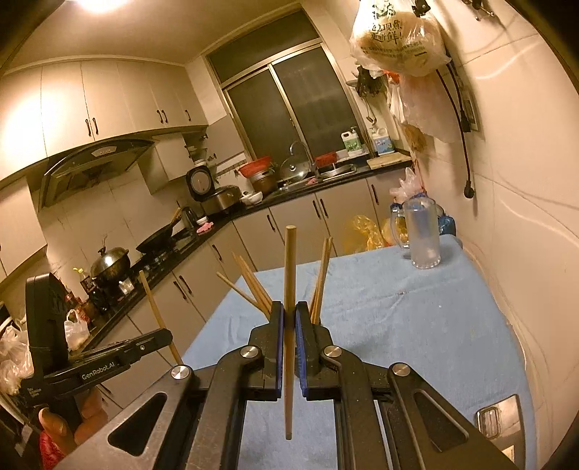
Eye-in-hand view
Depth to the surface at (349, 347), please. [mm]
356

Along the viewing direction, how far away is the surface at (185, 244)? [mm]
1446

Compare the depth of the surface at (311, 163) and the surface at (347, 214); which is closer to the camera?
surface at (347, 214)

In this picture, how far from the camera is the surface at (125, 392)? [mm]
680

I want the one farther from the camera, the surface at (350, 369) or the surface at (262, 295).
surface at (262, 295)

